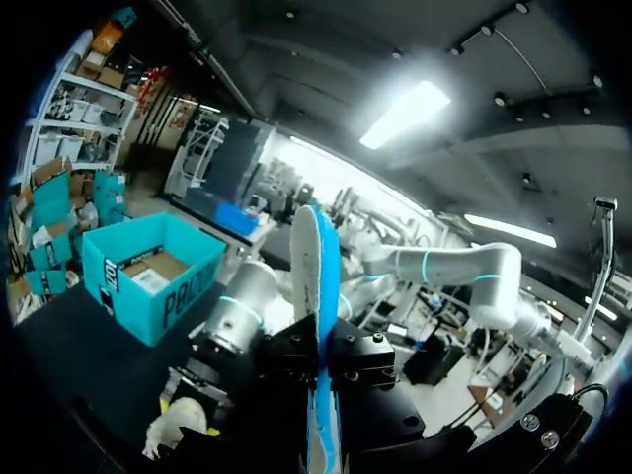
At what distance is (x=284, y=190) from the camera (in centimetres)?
455.9

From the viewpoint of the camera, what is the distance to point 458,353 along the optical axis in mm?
1609

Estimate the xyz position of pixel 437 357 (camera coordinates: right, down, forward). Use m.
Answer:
(1.157, 1.152, 1.611)

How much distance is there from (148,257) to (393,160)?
14.016ft

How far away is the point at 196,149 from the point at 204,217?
2.922m

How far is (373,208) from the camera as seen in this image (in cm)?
142.2

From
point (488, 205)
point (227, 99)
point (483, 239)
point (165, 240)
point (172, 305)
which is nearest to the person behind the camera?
point (172, 305)

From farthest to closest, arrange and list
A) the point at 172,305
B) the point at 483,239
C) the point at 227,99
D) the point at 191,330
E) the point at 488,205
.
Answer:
the point at 483,239 > the point at 227,99 > the point at 488,205 > the point at 191,330 > the point at 172,305

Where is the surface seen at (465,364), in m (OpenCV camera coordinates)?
(2.566, 2.186, 2.577)

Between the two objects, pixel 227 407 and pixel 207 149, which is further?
pixel 207 149

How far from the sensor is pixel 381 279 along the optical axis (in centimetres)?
62.2

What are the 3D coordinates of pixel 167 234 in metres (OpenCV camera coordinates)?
(-0.591, -0.030, 0.639)

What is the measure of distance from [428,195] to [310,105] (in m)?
3.333

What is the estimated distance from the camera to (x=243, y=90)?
3261 millimetres

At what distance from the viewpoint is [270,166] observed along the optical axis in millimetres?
4550

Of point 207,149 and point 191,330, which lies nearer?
point 191,330

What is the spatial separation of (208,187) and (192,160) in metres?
2.411

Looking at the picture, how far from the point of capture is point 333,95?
290.4 centimetres

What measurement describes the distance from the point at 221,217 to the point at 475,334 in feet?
14.723

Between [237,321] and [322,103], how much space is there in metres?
4.097

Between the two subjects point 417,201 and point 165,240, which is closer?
point 165,240

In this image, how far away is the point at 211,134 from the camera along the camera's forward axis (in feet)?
10.286

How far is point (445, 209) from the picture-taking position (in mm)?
4352
